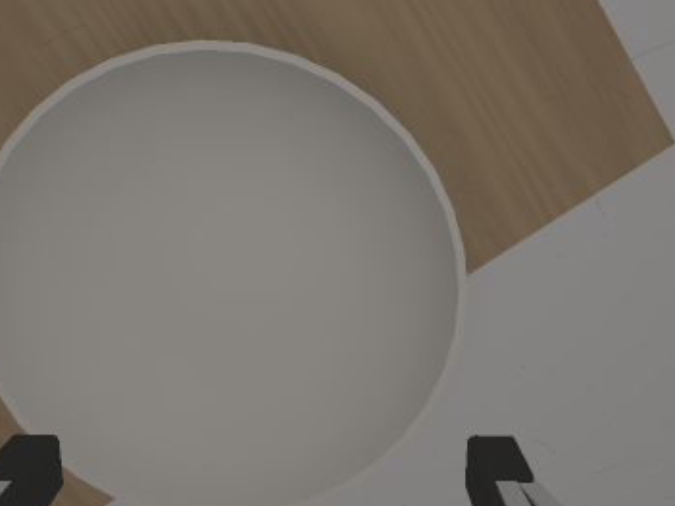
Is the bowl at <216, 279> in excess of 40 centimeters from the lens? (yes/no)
No

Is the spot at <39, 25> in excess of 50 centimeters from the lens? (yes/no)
No

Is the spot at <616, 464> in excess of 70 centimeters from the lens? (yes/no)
No

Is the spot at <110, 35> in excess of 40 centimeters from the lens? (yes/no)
No

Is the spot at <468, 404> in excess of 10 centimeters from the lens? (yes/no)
Yes

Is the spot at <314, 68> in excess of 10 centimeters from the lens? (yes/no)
Yes

